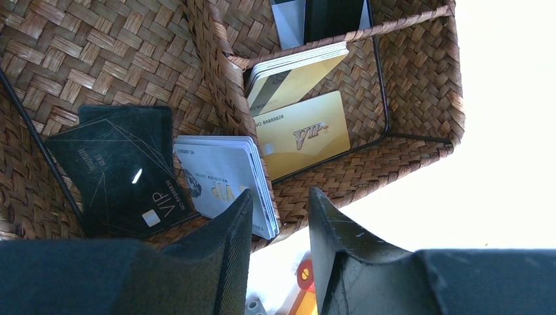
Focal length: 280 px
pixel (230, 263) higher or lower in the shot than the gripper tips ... Lower.
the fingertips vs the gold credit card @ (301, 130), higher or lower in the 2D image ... Lower.
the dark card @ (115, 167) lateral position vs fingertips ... 12 centimeters to the left.
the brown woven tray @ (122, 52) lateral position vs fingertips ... 10 centimeters to the left.
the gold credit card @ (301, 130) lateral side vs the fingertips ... Right.
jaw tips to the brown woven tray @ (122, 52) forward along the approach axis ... 9 centimeters.
